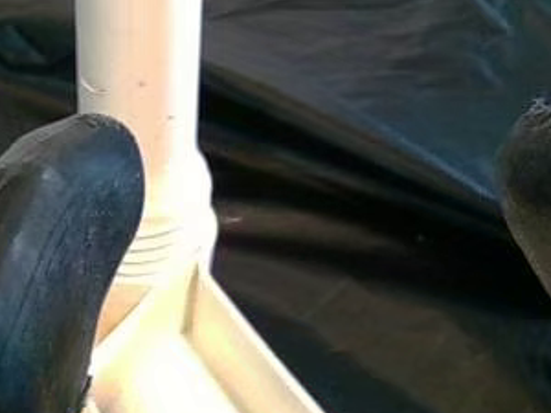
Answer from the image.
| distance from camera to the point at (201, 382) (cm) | 22.2 |
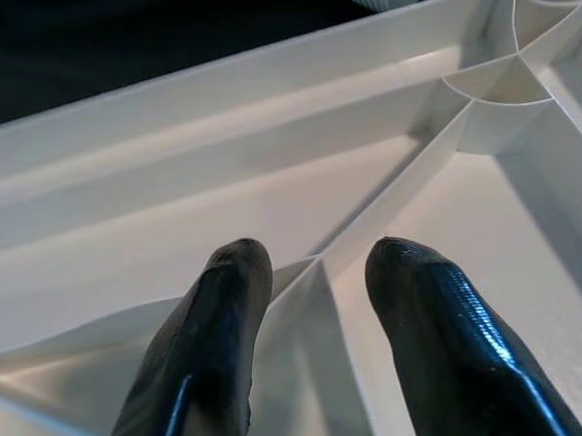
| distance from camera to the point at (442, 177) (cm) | 16.0 |
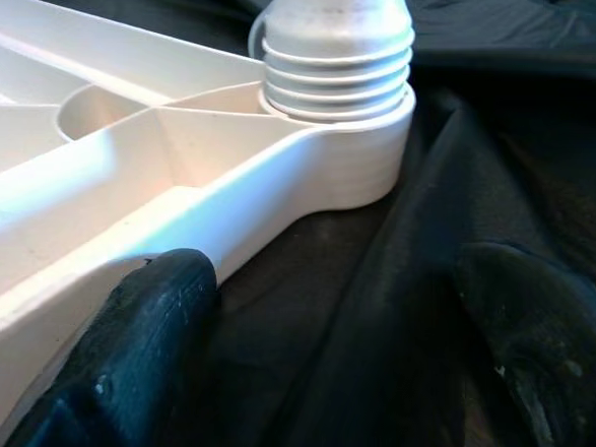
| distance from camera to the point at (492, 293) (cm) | 8.3 |
